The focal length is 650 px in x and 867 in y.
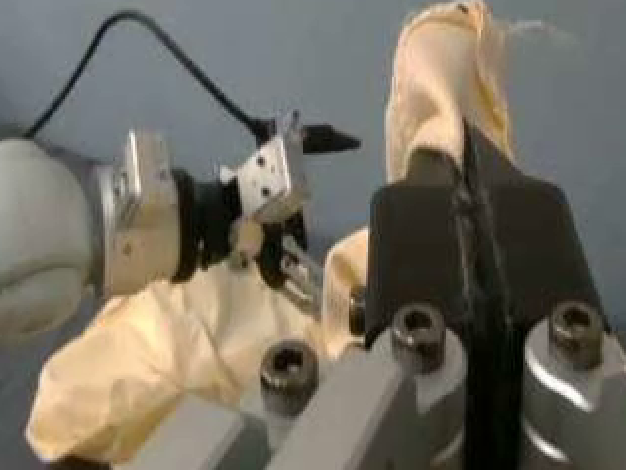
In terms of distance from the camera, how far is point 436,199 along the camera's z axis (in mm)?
117

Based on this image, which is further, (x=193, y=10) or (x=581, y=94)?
(x=193, y=10)

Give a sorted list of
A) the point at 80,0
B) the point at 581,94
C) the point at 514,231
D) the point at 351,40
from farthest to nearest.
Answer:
the point at 80,0 > the point at 351,40 > the point at 581,94 > the point at 514,231

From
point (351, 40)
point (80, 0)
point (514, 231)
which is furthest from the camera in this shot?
point (80, 0)

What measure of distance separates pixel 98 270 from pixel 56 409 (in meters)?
0.25

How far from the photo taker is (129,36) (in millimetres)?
1029

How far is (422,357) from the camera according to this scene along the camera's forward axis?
0.09 m

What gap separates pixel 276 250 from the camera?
1.806ft

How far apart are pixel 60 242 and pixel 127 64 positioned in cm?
65.6

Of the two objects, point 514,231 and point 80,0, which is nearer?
point 514,231

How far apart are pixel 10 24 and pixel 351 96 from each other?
768 millimetres

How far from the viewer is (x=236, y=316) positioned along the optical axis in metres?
0.72

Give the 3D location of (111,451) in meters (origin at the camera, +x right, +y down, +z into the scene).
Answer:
(-0.190, 0.154, 0.658)

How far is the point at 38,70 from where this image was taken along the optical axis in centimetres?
125.0

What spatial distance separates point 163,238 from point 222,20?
1.441 ft

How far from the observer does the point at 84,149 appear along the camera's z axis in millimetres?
1252

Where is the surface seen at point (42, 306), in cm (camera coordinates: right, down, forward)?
(-17.8, 3.4, 45.7)

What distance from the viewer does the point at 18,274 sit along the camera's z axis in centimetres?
43.8

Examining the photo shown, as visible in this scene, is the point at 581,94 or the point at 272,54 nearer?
the point at 581,94

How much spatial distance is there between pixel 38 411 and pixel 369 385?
683 mm

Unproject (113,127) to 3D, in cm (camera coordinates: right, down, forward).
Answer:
(-34.1, -14.2, 116.0)

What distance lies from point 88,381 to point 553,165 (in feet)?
1.67

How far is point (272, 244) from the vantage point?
54.8 cm
